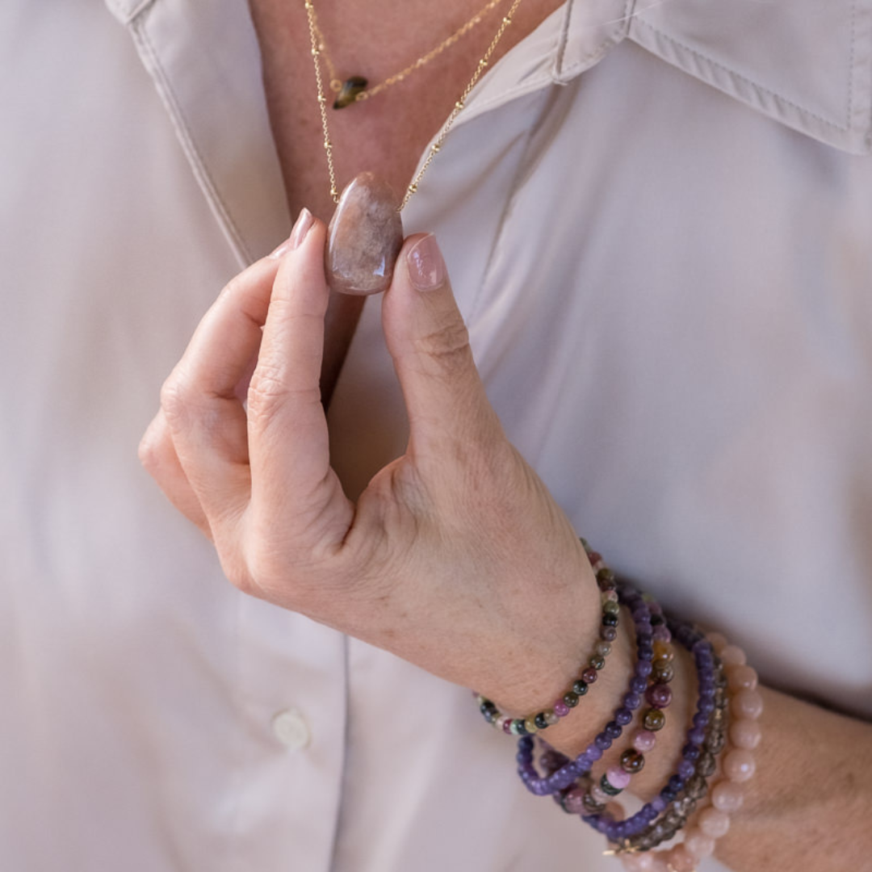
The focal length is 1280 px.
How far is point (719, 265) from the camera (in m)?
0.412
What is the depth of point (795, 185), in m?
0.400
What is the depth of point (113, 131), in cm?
43.6
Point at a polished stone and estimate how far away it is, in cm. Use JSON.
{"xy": [363, 237], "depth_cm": 35.7}
